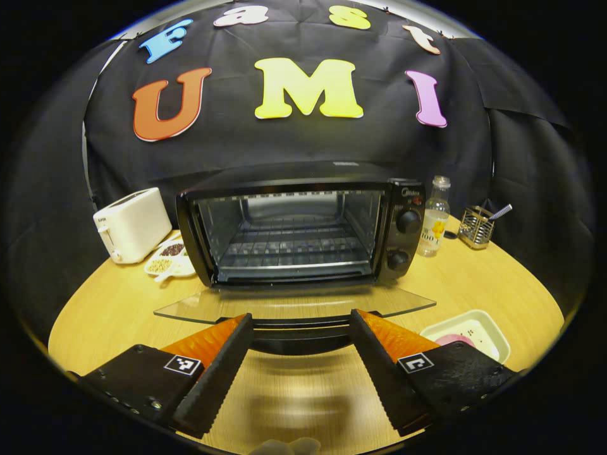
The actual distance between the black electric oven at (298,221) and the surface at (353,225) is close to 129 mm.
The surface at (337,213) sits 450 mm from the camera.
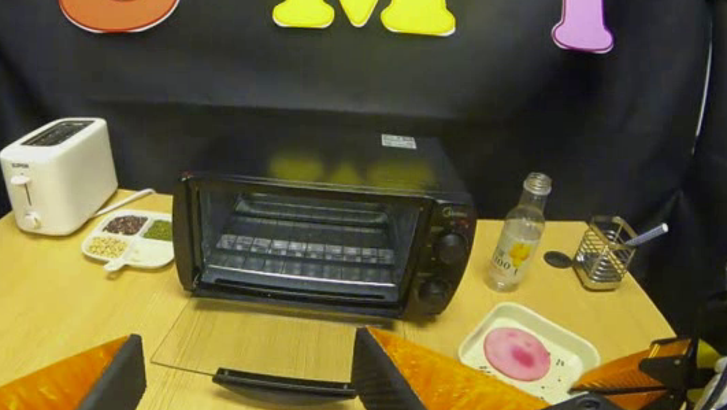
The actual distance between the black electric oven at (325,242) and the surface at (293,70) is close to 359 mm.
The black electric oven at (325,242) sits 563 mm from the camera.
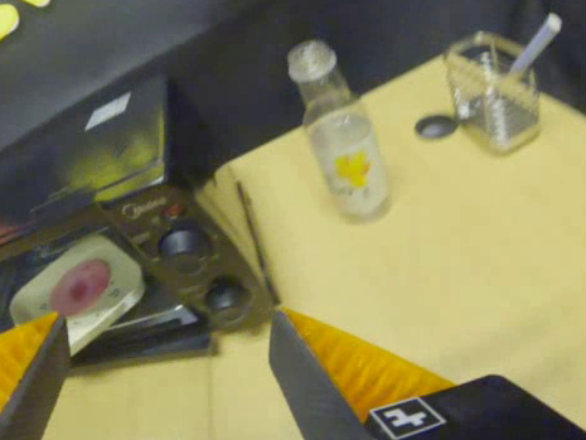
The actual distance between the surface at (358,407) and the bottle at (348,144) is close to 279 mm.
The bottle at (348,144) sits 344 mm from the camera.
